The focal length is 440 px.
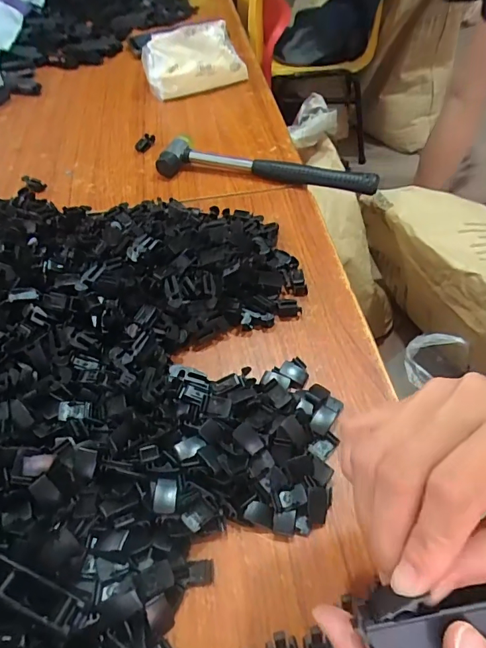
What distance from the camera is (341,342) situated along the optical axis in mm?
340

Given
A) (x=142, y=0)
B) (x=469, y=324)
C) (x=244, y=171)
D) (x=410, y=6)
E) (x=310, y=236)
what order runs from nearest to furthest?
(x=310, y=236) < (x=244, y=171) < (x=469, y=324) < (x=142, y=0) < (x=410, y=6)

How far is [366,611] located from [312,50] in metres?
1.604

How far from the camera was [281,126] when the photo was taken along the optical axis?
553 millimetres

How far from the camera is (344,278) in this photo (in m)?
0.381

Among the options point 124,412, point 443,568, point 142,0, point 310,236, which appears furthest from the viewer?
point 142,0

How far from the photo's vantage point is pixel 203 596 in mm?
239

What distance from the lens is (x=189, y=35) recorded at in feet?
1.973

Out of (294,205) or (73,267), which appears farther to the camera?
(294,205)

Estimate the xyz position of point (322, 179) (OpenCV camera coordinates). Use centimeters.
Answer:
(8.3, -15.0, 45.7)

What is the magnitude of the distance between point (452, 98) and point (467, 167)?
0.452 metres

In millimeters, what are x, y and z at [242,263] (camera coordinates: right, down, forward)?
(0, -49, 353)

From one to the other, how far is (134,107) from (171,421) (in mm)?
514

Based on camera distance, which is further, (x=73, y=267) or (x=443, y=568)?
(x=73, y=267)

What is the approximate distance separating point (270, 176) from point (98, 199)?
0.191 m

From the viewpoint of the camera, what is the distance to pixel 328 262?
39.1cm

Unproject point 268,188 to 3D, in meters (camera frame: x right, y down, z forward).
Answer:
(0.027, -0.145, 0.470)

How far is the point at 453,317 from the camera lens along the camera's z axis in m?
0.792

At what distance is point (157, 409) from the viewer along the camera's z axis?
293mm

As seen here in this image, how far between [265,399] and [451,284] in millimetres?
604

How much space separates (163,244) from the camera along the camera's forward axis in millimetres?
362

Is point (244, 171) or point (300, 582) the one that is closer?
point (300, 582)

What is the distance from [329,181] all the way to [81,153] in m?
0.307
